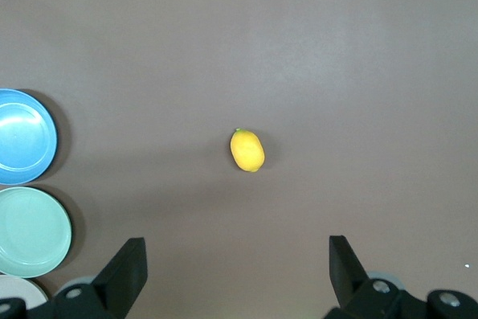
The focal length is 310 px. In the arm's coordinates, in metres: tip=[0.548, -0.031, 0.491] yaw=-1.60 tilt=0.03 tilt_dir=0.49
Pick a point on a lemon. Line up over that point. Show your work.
Lemon: pixel (247, 149)
Going straight down, the gripper lands at: (254, 137)
Offset right in the image ≈ -0.015 m
Offset up in the image ≈ -0.021 m
Image right, in the arm's axes = (cos(yaw), sin(yaw)) = (cos(-1.60), sin(-1.60)) = (-0.029, -1.000)
Image up, in the arm's axes = (-sin(yaw), cos(yaw)) = (1.000, -0.029)
Move = offset right × image right + offset up × image up = -0.015 × (-0.029, -1.000) + (-0.021) × (1.000, -0.029) = (-0.021, 0.016) m
Goal = tip + move = (0.548, -0.031) + (-0.021, 0.016) = (0.527, -0.015) m
Distance to move = √((-0.021)² + 0.016²) = 0.026 m
Lined up before the move (within 0.02 m)? 0.026 ≥ 0.02, so no
